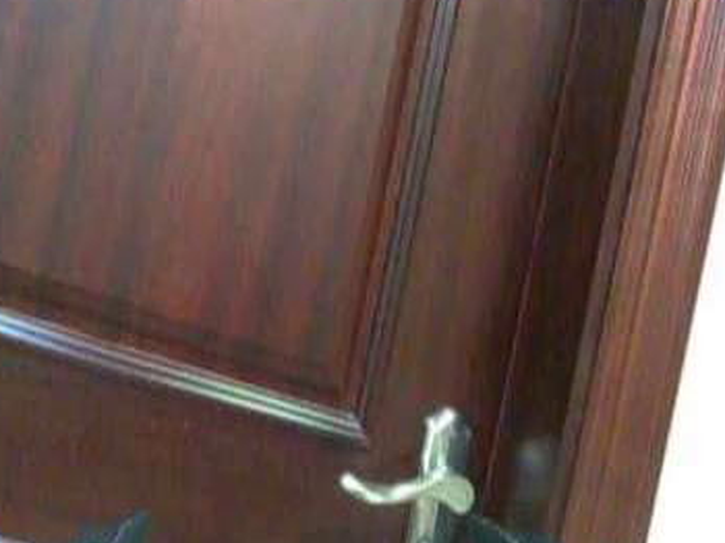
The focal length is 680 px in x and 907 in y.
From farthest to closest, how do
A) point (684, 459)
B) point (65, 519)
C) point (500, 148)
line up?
point (500, 148), point (684, 459), point (65, 519)

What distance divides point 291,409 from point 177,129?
0.667 feet

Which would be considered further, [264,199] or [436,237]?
[436,237]

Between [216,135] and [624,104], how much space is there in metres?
0.331

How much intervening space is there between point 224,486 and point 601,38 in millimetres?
433

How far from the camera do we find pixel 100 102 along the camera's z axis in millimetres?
532

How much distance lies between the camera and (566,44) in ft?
2.130

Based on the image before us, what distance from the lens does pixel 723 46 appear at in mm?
557

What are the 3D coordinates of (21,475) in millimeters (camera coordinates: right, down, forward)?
(-278, 125, 513)

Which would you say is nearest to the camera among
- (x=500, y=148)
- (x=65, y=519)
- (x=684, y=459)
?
(x=65, y=519)

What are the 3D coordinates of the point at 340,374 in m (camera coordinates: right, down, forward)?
(-0.021, 0.068, 0.595)

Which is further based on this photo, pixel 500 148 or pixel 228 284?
pixel 500 148

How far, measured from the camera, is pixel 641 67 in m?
0.567

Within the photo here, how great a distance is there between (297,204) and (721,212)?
1.136ft

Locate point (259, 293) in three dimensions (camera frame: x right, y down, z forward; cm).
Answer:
(-8.9, 1.4, 57.3)

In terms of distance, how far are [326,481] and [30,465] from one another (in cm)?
25.1

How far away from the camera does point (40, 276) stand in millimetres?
518

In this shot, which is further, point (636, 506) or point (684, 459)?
point (684, 459)

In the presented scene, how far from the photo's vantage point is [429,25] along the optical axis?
61.5 centimetres

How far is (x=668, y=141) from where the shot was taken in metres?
0.553

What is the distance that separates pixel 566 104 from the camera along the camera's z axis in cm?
63.5

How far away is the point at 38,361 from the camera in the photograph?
517mm

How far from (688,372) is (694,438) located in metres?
0.042
